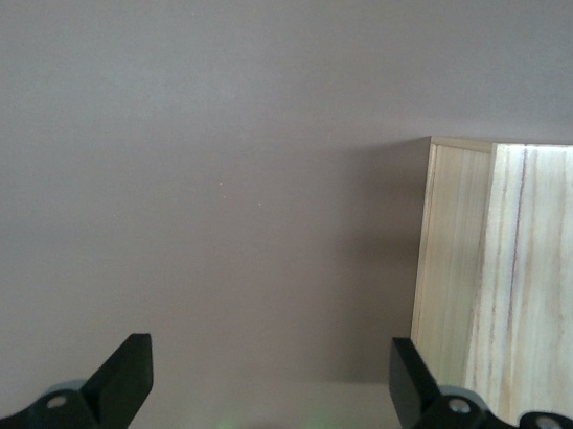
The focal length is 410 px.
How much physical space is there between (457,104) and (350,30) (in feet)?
0.612

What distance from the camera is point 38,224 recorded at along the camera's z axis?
0.648 m

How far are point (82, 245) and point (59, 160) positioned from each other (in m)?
0.138

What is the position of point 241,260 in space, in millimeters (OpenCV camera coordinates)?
(-71, 72, 644)

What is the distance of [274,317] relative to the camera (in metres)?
0.662

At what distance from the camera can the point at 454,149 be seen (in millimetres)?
498

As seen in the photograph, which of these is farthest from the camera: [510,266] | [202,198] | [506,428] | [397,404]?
[202,198]

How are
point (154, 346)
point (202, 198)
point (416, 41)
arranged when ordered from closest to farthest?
point (416, 41), point (202, 198), point (154, 346)

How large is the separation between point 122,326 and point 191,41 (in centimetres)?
46.6

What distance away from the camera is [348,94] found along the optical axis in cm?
58.0

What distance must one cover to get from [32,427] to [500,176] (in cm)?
40.1

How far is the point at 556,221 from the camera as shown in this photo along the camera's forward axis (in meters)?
0.391

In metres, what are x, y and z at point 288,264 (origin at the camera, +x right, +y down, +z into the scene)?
(0.003, 0.079, 0.641)

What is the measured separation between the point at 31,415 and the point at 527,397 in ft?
1.604

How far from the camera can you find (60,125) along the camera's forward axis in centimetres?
61.2

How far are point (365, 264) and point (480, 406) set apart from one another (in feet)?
1.744

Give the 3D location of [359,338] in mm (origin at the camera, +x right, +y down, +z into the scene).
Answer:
(119, 203, 663)

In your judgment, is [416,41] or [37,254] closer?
[416,41]

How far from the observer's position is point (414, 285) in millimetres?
638

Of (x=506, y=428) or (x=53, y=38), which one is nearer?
(x=506, y=428)

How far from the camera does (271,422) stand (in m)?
0.706

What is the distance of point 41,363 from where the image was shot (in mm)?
701

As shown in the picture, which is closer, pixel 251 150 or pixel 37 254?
pixel 251 150
